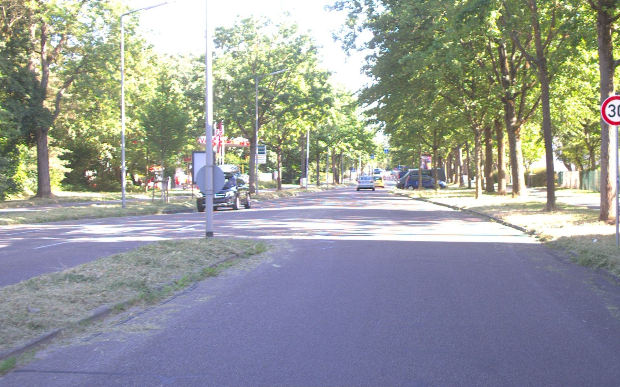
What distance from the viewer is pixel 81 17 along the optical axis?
53376 millimetres

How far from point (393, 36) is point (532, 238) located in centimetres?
2817

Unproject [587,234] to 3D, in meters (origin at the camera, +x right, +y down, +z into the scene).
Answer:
(5.99, 0.96, 23.71)

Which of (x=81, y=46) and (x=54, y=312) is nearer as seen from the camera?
(x=54, y=312)

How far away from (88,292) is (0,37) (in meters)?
44.8

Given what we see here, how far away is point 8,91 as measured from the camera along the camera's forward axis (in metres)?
54.3

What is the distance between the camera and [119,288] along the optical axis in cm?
1324

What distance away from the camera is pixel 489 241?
2419 centimetres

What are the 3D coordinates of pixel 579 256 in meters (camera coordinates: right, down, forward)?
(4.81, 1.19, 19.61)

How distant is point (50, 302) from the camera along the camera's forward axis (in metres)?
11.6

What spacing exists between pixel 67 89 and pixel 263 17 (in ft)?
70.2

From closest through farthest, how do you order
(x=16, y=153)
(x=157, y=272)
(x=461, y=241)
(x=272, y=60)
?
(x=157, y=272) < (x=461, y=241) < (x=16, y=153) < (x=272, y=60)

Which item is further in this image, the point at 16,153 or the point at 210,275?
the point at 16,153

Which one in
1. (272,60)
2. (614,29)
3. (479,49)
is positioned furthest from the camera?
(272,60)

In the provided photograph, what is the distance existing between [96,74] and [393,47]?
1465cm

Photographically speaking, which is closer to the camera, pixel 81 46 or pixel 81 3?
pixel 81 3

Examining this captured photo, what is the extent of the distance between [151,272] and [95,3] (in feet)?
134

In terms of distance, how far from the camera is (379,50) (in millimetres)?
52904

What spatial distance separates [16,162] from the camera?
55.3 meters

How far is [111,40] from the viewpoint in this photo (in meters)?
55.8

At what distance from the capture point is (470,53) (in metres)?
55.0

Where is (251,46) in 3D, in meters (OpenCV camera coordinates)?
(-3.96, -10.01, 77.69)

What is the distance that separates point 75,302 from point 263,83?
218 ft
